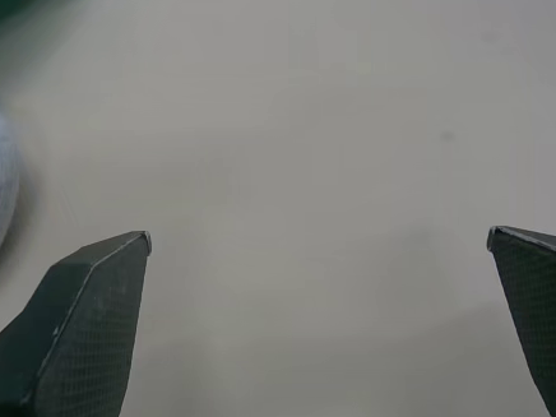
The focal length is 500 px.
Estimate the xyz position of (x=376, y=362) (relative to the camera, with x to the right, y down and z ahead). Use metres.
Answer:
(0.022, 0.035, 0.114)

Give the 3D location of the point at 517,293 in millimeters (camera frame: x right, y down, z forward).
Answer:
(43, 15, 92)

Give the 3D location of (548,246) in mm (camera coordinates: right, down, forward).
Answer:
(44, 6, 83)

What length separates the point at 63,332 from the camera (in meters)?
0.061

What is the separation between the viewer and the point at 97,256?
0.254 feet

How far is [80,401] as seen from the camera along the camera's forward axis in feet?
0.212

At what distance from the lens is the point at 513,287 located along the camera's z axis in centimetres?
9.4

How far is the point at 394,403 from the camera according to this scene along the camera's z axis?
0.110 m

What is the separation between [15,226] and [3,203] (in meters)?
0.012

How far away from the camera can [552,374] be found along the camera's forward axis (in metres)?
0.080

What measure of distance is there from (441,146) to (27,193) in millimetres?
126

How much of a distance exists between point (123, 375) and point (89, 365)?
0.046 ft

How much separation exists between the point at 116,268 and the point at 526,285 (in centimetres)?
7.0

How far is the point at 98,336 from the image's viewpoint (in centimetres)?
7.1

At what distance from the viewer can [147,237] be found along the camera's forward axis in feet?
0.325

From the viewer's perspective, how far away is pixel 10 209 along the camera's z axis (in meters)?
0.143
